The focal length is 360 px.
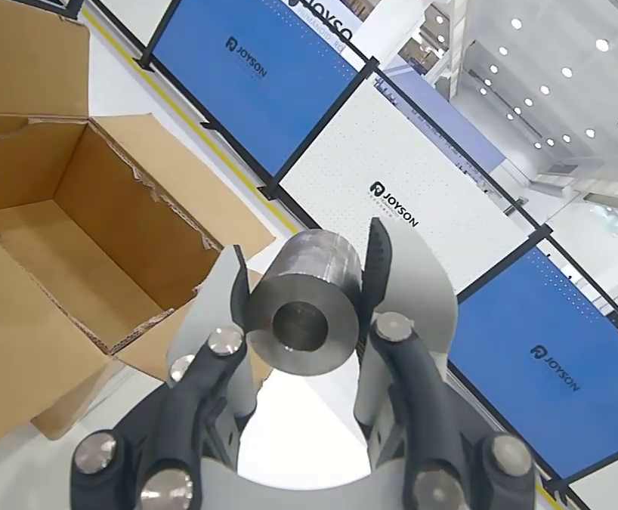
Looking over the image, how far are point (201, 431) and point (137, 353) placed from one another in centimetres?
27.0

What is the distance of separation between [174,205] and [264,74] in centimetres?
245.4

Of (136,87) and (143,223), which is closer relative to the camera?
(143,223)

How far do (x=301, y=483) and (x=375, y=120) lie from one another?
2.26m

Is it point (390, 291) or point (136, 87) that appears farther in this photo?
point (136, 87)

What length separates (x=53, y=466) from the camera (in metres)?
0.37

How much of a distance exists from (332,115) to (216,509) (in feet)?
8.67

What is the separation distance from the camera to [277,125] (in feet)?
8.77

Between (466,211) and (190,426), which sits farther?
(466,211)

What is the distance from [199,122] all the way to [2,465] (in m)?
2.71

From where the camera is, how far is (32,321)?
0.895ft

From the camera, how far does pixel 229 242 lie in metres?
0.50

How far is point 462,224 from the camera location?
7.686 ft

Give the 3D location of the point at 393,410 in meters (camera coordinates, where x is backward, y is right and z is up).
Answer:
(-0.081, 0.018, -0.034)

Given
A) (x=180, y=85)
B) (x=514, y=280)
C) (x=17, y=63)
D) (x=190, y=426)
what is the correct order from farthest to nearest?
(x=180, y=85)
(x=514, y=280)
(x=17, y=63)
(x=190, y=426)

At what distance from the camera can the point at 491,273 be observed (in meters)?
2.35

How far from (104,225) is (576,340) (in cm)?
267.4

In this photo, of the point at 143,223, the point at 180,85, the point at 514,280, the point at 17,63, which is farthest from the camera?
the point at 180,85

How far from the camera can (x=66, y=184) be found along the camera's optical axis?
548 millimetres

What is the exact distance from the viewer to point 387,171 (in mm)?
2445

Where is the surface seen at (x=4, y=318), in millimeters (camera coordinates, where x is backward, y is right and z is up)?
(-261, -213, -45)

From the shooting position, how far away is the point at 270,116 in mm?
2675

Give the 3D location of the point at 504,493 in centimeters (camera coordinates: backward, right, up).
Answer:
(-6.4, 3.4, -4.2)
